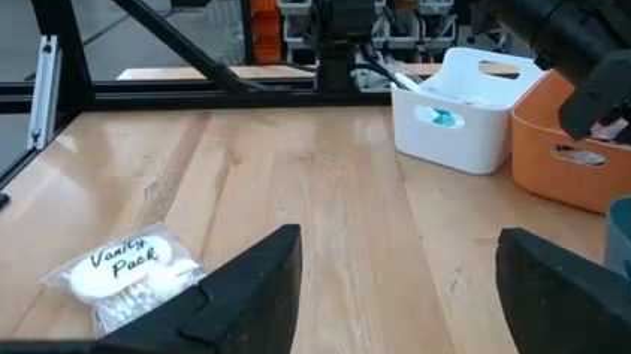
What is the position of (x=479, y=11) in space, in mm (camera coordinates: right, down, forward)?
(127, -129, 362)

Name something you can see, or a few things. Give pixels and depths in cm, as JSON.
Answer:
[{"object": "orange bin", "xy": [586, 159], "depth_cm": 42.4}, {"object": "white bin", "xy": [468, 114], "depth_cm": 48.1}]

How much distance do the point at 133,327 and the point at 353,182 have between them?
45.1 centimetres

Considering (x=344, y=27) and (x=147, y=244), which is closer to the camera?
(x=147, y=244)

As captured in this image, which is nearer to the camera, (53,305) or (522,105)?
(53,305)

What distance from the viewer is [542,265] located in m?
0.082

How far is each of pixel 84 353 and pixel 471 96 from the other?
0.627 meters

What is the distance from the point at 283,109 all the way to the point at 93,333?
1.322 ft

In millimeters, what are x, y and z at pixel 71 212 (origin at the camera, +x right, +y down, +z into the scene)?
(-232, 34, 477)

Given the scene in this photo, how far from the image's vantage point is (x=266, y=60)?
2639 mm

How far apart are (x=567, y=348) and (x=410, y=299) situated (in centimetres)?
29.9

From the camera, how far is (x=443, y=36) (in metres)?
2.158

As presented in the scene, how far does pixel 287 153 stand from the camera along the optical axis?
0.570m

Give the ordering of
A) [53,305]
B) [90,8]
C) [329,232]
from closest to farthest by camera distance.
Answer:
1. [53,305]
2. [329,232]
3. [90,8]

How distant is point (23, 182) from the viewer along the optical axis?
1.734 feet

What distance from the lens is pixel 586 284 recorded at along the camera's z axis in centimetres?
7.2

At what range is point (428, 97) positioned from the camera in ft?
1.661

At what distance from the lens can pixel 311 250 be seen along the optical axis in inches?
16.51
